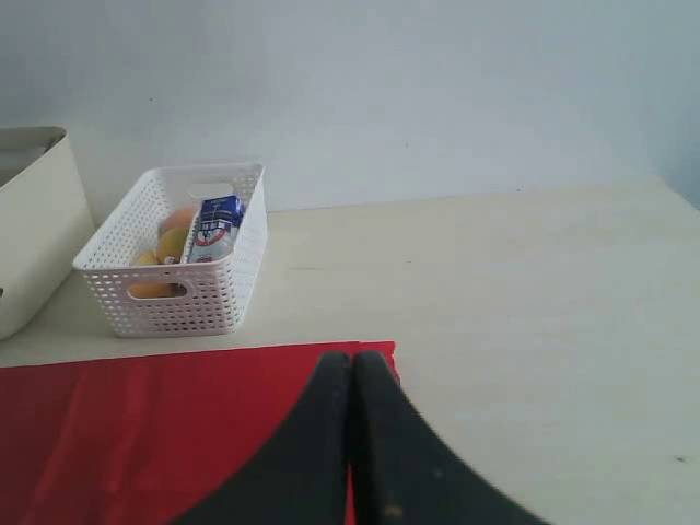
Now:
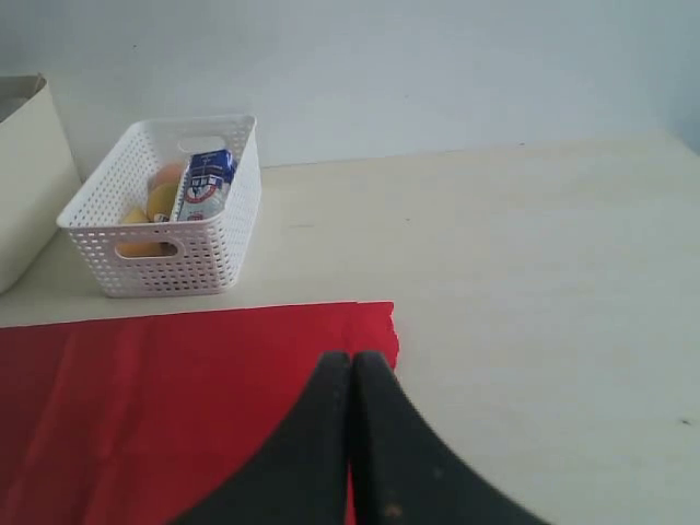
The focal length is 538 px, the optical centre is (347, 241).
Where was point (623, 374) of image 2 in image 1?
[620, 412]
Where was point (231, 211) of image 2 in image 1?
[239, 253]
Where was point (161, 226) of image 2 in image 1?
[172, 268]
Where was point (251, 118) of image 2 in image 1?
[259, 166]
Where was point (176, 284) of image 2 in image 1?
[184, 325]
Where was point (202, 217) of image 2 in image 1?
[211, 259]
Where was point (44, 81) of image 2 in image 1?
[63, 131]
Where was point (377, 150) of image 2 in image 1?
[379, 195]
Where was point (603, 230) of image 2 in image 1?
[598, 272]
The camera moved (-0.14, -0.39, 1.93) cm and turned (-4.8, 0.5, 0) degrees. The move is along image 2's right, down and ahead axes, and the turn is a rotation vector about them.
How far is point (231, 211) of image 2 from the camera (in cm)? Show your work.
In image 1: (239, 253)
Lens distortion: small
With the camera's turn undone = (239, 253) rotated by (4.8, -0.5, 0) degrees = (234, 208)
Disparity in x = 234 - 231 = 3 px, too small to triangulate
Depth by eye ≈ 48.5 cm
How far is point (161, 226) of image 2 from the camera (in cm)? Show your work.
In image 1: (172, 268)
Lens distortion: small
With the camera's turn undone = (172, 268) rotated by (4.8, -0.5, 0) degrees = (167, 223)
Disparity in x = 167 - 161 = 6 px, too small to triangulate
Depth by eye ≈ 44.8 cm
